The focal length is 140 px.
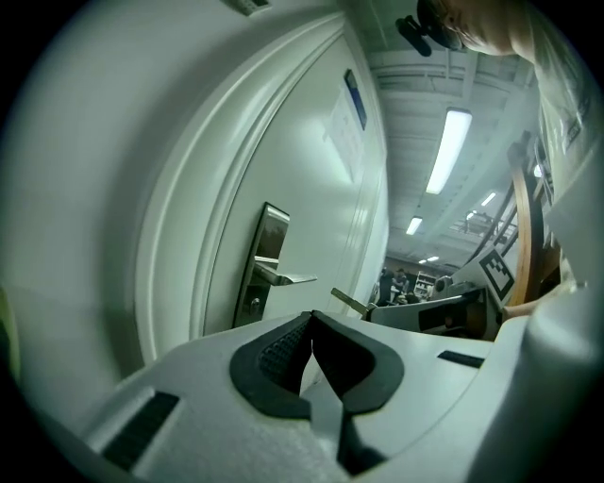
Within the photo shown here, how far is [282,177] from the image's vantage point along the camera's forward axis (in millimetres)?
275

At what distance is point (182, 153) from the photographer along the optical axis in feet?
0.361

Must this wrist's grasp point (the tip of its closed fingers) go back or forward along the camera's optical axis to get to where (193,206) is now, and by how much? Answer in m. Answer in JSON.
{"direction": "forward", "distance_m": 0.036}

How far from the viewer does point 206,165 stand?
143 millimetres

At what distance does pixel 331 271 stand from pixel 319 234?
0.229m

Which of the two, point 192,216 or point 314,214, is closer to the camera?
point 192,216

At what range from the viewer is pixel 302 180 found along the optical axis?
324mm

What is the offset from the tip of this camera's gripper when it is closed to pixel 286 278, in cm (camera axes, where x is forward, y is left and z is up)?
(14.2, 4.1, -1.6)

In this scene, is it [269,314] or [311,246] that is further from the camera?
[311,246]

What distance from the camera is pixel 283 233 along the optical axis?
0.982ft

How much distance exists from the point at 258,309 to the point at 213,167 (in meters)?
0.275

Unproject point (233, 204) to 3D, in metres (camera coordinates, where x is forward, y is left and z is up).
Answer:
(0.208, 0.112, 0.058)

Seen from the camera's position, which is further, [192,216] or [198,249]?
[198,249]

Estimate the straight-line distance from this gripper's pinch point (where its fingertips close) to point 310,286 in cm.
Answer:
38.3

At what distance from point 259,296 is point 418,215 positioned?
3.541 metres

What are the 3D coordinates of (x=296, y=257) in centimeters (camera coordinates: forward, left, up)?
(37.5, 2.1, -4.4)

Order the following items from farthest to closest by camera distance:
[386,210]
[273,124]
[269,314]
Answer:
[386,210] > [269,314] > [273,124]

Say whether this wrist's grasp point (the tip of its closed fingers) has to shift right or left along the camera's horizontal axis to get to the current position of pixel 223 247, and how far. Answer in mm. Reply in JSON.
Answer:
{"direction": "left", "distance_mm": 137}

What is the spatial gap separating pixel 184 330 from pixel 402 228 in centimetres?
449.9

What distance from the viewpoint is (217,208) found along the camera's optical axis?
0.182 meters

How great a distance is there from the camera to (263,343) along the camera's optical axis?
0.206 ft

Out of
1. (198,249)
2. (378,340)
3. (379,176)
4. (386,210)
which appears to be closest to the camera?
(378,340)

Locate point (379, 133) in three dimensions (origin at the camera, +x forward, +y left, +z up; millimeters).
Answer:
(840, -555, 797)

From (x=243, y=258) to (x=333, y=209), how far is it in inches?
13.92

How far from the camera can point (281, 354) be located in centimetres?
6.8

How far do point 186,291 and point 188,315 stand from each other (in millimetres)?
43

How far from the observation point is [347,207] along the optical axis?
23.43 inches
